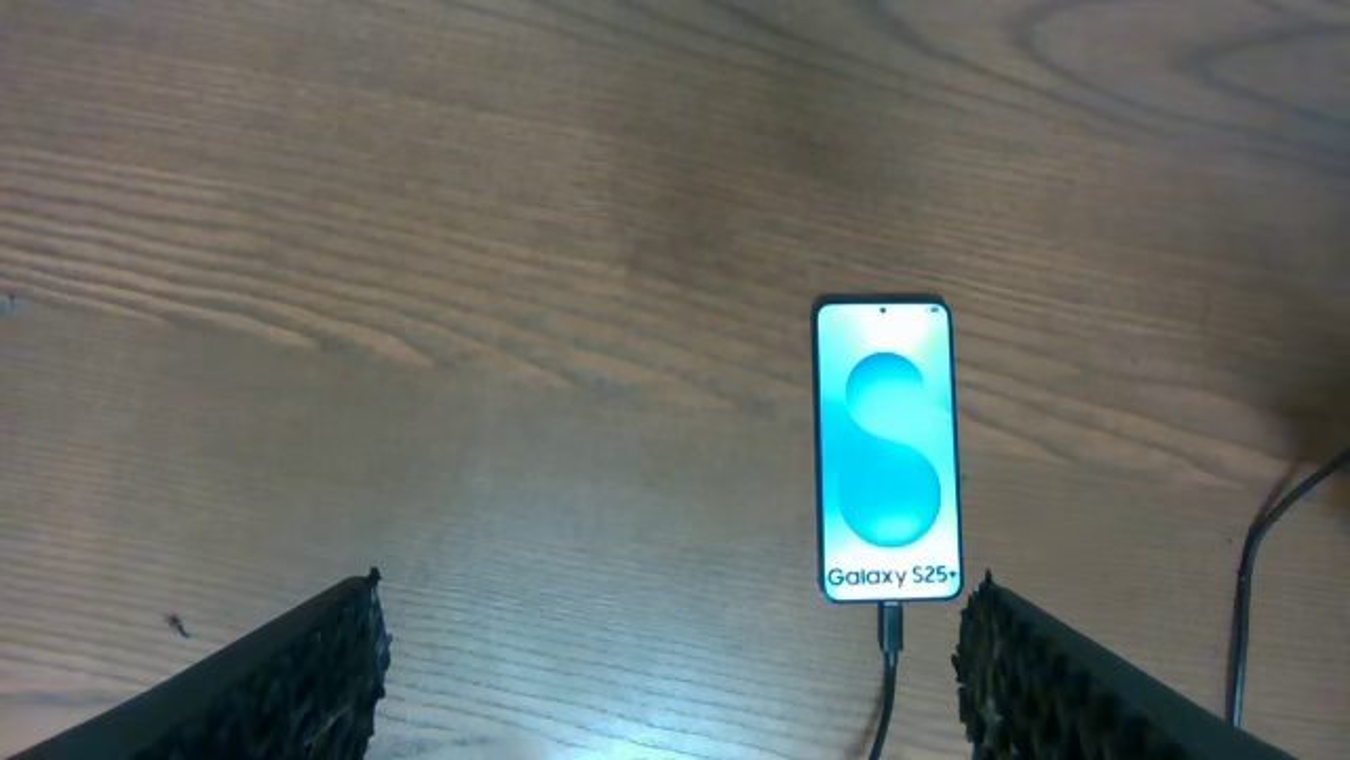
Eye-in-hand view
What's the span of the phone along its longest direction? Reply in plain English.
That's around 16.0 centimetres.
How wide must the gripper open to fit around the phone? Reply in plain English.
Somewhere near 7.5 centimetres.
